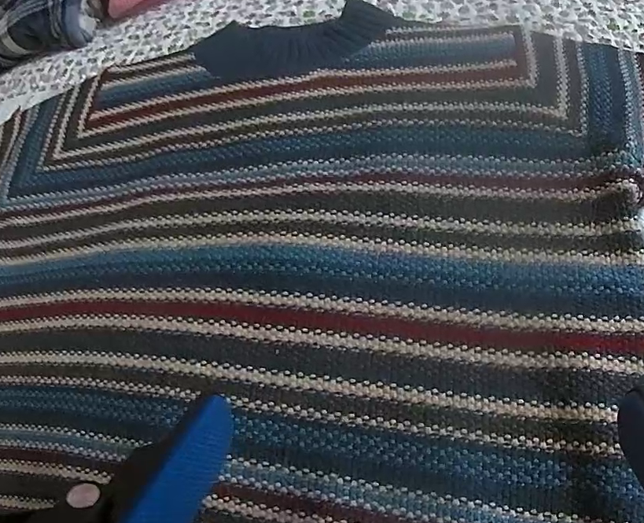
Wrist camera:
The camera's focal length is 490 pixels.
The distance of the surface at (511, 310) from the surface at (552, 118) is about 5.9 inches.
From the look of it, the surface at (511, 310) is 9.6 inches from the camera.
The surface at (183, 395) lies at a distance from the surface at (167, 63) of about 13.1 inches.
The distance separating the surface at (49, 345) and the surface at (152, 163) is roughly 6.5 inches.
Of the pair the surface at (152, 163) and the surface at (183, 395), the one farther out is the surface at (152, 163).
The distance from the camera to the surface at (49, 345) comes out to 11.9 inches.
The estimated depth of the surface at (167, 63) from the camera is 17.3 inches.
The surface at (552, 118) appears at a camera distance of 11.8 inches.
